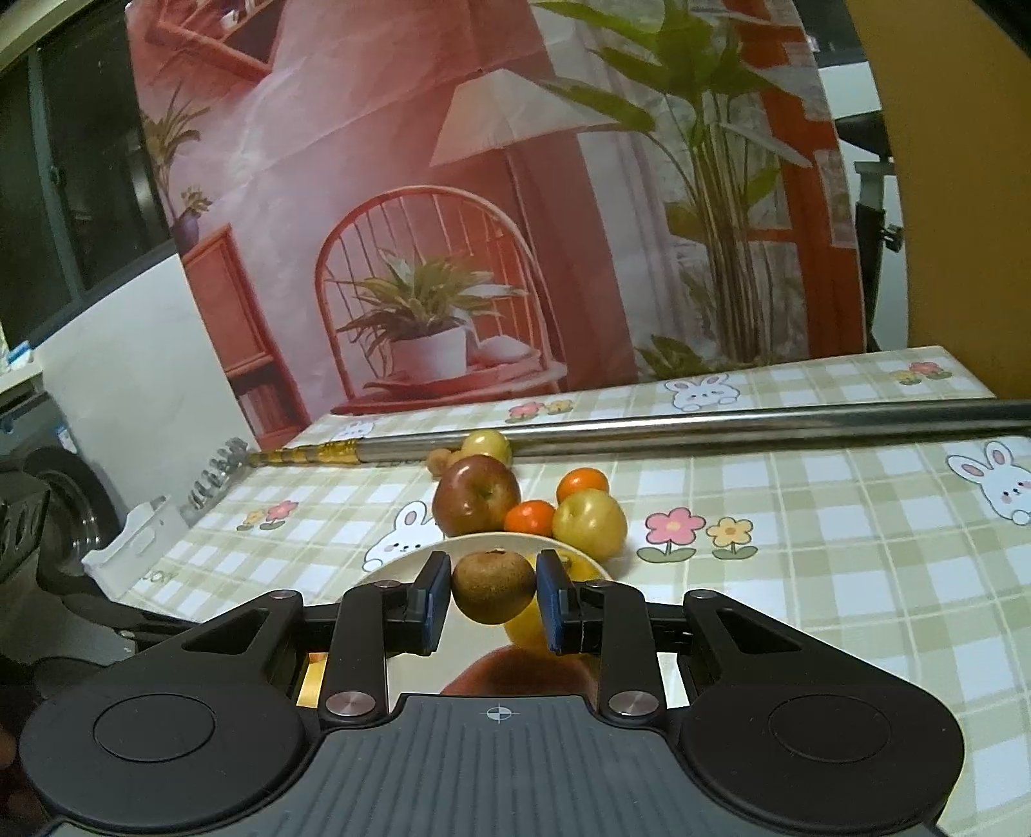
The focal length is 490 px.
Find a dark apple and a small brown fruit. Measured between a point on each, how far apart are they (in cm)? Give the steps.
Dark apple: pixel (474, 498), depth ≈ 33.6 cm
Small brown fruit: pixel (491, 585), depth ≈ 12.7 cm
Offset in the image plane ≈ 1.4 cm
Depth offset = 33.6 − 12.7 = 20.9 cm
Distance = √(offset in the image plane² + depth offset²) = √(1.4² + 20.9²) = 20.9 cm
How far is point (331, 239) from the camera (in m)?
0.76
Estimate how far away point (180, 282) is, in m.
1.20
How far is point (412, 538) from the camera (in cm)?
39.6
